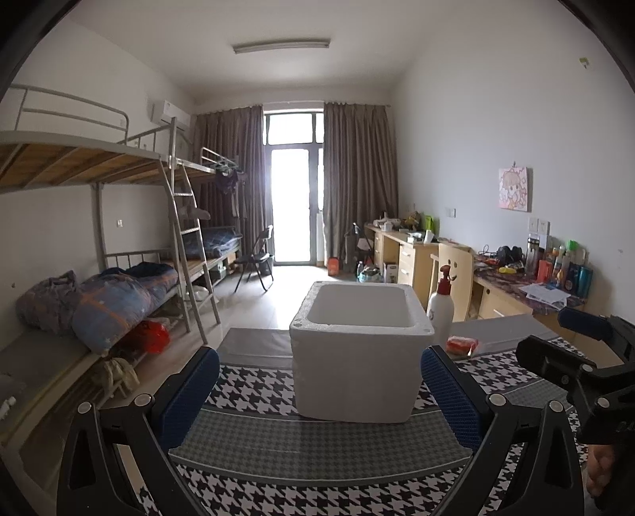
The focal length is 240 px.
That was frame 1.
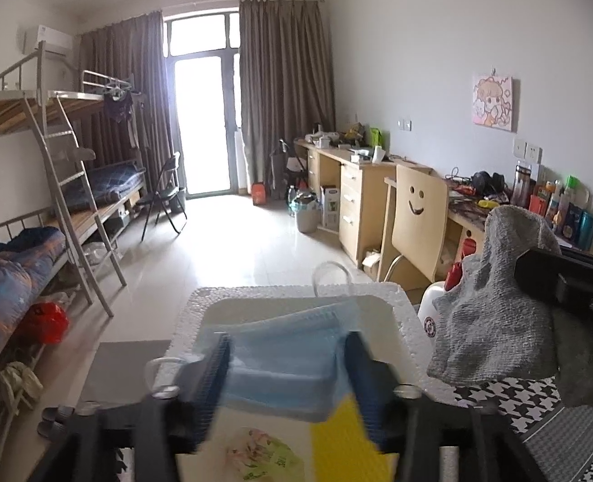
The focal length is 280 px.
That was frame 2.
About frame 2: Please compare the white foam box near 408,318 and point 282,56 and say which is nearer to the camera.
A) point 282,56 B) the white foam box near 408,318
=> B
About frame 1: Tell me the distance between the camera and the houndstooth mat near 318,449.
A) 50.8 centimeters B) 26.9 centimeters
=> B
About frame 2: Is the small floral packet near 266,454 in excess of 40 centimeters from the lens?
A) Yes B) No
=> B
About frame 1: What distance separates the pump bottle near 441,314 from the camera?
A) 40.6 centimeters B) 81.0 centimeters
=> A
